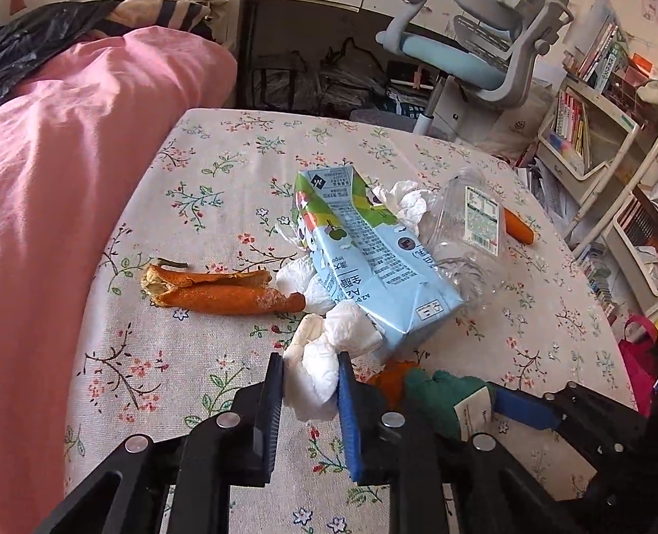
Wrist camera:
Q1. Tell me how far into the scene the crumpled white tissue at (315, 367) sits, measured from the camera.
A1. 0.112 m

Q2. Hey, which is nearer the camera, the blue office chair at (470, 54) or the floral tablecloth at (190, 384)?
A2. The floral tablecloth

Q3. i need the depth for the light blue carton at (371, 260)
A3. 0.164 m

Q4. Looking at this photo, what's the depth of the spot at pixel (324, 70)?
A4. 1.271 m

